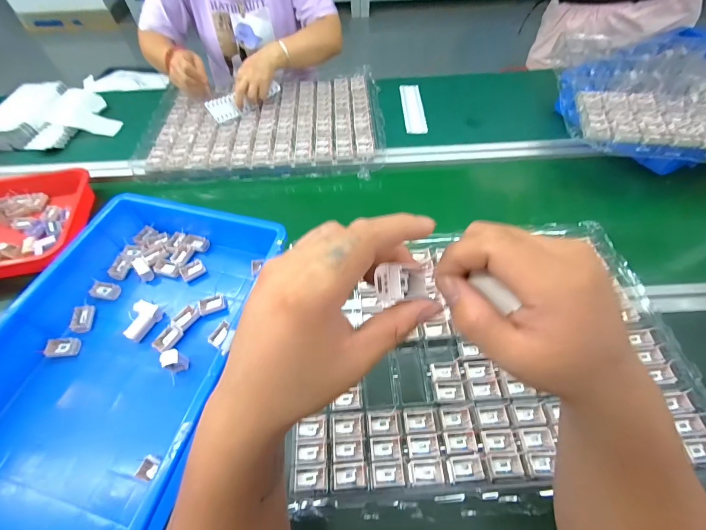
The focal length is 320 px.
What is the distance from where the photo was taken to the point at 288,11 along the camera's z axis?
78.1 centimetres

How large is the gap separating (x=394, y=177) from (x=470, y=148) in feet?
0.52

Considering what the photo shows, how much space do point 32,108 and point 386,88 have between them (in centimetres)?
81.5

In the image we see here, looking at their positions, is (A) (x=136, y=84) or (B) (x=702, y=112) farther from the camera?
(A) (x=136, y=84)

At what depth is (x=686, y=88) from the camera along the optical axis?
0.64 meters

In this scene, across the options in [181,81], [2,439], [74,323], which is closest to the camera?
[2,439]

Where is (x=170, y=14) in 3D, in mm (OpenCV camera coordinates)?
(-431, -591, 757)

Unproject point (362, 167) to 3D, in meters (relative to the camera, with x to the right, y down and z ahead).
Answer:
(0.018, -0.193, 0.636)

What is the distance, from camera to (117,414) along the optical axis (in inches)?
15.72

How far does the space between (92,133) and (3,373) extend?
1.839ft

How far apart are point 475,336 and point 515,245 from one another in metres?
0.05

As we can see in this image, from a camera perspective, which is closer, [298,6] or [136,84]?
[298,6]

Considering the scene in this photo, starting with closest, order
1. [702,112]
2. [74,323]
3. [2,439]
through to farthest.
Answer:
[2,439] < [74,323] < [702,112]

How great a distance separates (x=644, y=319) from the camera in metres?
0.42

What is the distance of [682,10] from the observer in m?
0.74

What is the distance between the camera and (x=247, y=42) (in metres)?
0.80

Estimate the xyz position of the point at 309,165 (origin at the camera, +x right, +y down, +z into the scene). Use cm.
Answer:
(-8.6, -19.5, 63.1)

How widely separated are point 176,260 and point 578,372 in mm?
523

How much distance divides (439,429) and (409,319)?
25.0 centimetres

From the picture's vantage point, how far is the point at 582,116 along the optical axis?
556mm

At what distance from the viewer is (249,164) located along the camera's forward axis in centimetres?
63.3

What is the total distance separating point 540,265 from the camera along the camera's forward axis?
0.508 ft
